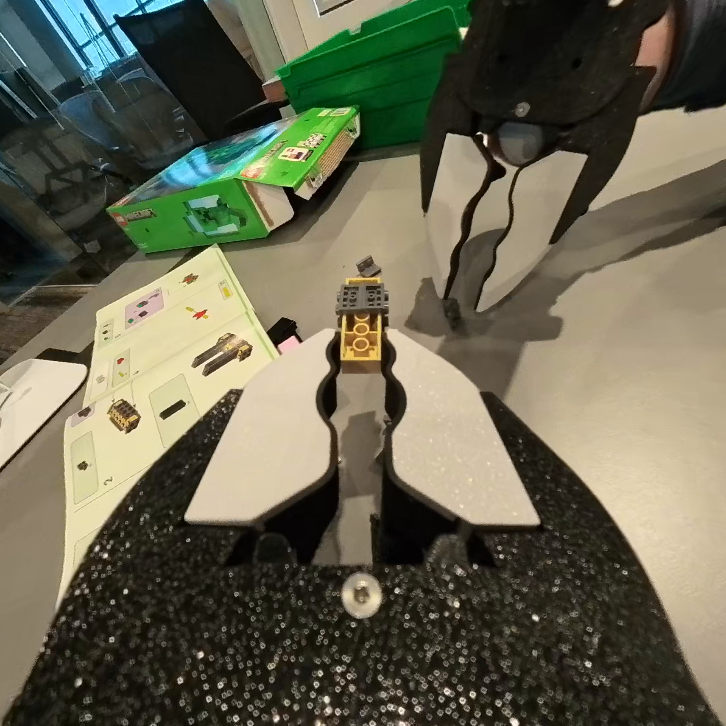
Q: What is the depth value of the tan brick assembly at (360,329)?
a: 7 centimeters
b: 14 centimeters
A: b
Q: Calculate the distance from the open instruction booklet at (162,347) to the green set box at (215,201).
a: 20 centimeters
b: 42 centimeters
c: 9 centimeters
d: 92 centimeters
A: a
Q: Need the closer of the surface at (175,167) and the green set box at (215,201) to the camera.
a: the green set box at (215,201)
b: the surface at (175,167)
A: a
Q: How much distance lies between the grey table at (611,435) and the tan brick assembly at (360,329), point to point?
a: 6 centimeters
b: 13 centimeters
A: b
Q: Please tell me the depth of the open instruction booklet at (162,347) as seen from the camera.
a: 15 centimeters
b: 34 centimeters
A: b
